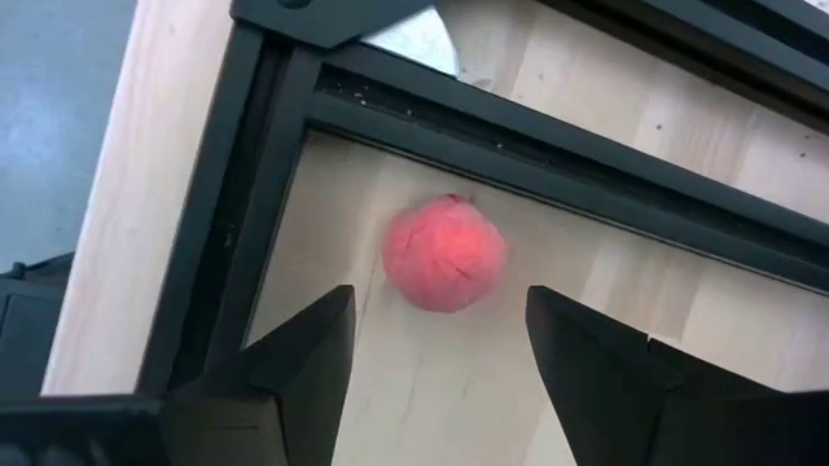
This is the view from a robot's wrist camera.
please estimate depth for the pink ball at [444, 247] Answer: 110 millimeters
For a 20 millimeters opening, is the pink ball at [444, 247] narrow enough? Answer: No
